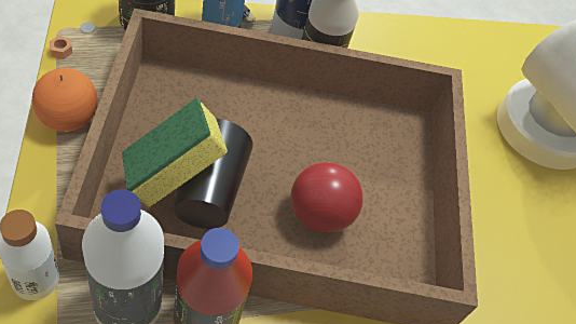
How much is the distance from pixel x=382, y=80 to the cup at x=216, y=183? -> 272 mm
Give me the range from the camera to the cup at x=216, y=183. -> 655 mm
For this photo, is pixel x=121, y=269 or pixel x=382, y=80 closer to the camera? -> Pixel x=121, y=269
